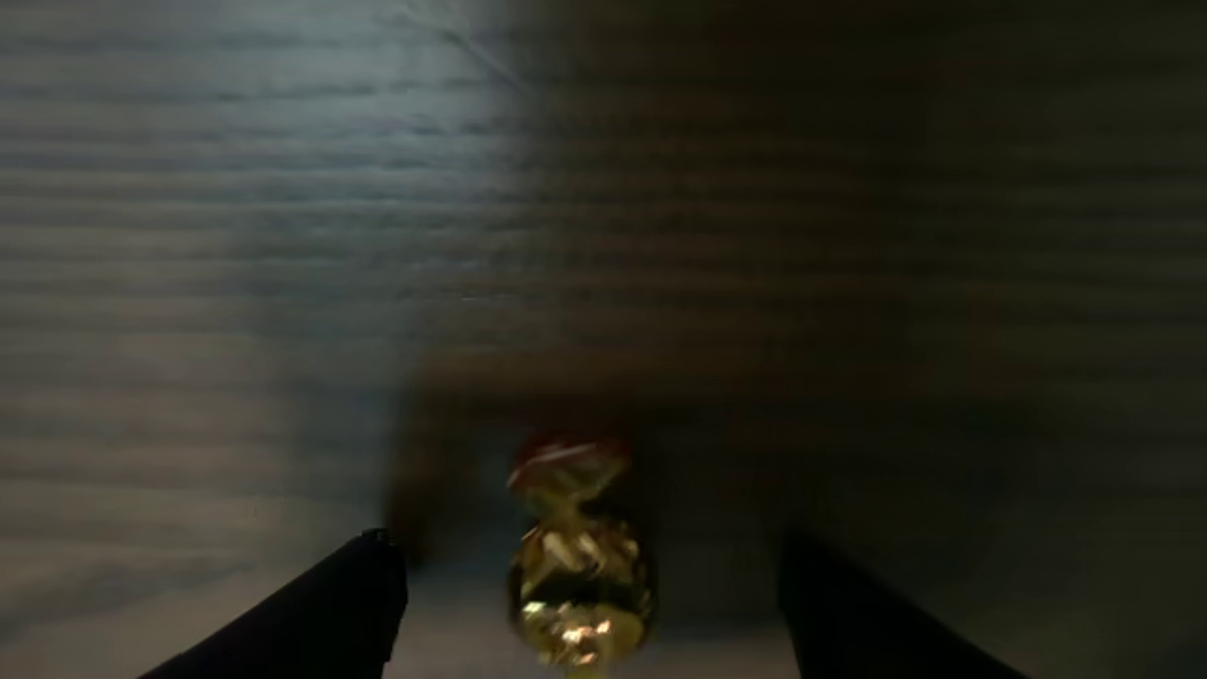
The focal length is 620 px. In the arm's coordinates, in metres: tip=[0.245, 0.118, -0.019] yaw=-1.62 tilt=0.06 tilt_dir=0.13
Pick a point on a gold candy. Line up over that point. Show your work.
Gold candy: at (578, 576)
Going straight down, the gripper lands at: (602, 535)
Error right in the picture ≈ -0.003 m
Error up in the picture ≈ 0.004 m
Picture right, in the arm's axes = (cos(yaw), sin(yaw)) = (cos(-1.62), sin(-1.62)) = (-0.049, -0.999)
Picture up, in the arm's axes = (-sin(yaw), cos(yaw)) = (0.999, -0.049)
Move = error right * picture right + error up * picture up = -0.003 * (-0.049, -0.999) + 0.004 * (0.999, -0.049) = (0.004, 0.003) m
New position = tip + move = (0.245, 0.118) + (0.004, 0.003) = (0.249, 0.121) m
Distance to move = sqrt(0.004^2 + 0.003^2) = 0.005 m
Lined up already (within 0.02 m)? 0.005 < 0.02, so yes
